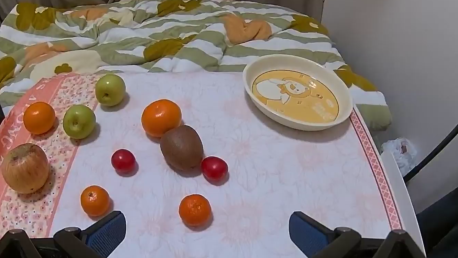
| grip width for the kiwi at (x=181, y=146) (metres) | 0.052 |
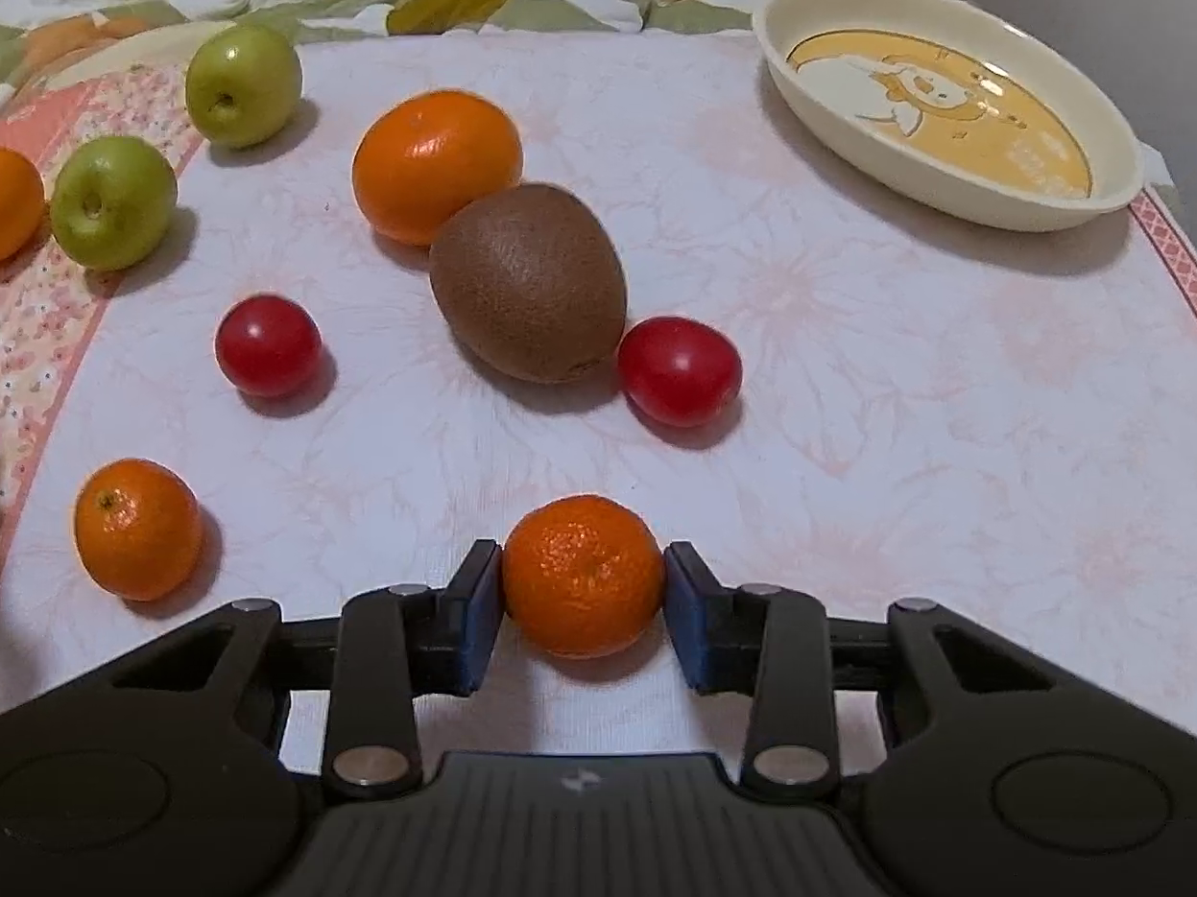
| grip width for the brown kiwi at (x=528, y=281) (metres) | 0.051 |
